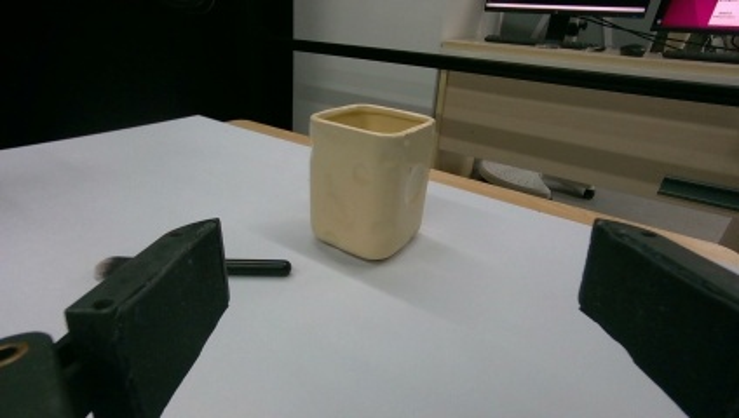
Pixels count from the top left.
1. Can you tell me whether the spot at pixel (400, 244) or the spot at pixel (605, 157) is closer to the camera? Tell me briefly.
the spot at pixel (400, 244)
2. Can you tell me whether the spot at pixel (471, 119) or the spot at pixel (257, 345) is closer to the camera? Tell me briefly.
the spot at pixel (257, 345)
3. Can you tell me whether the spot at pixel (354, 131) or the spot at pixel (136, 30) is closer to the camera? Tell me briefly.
the spot at pixel (354, 131)
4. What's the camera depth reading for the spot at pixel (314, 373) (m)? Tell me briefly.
Approximately 0.210 m.
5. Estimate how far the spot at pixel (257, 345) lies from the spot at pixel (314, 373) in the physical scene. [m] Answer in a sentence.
I'd say 0.041 m.
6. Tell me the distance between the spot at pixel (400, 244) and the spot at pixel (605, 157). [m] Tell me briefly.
About 1.255 m, straight-line.
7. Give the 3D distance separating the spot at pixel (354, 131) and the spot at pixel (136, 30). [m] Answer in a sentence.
I'd say 1.358 m.
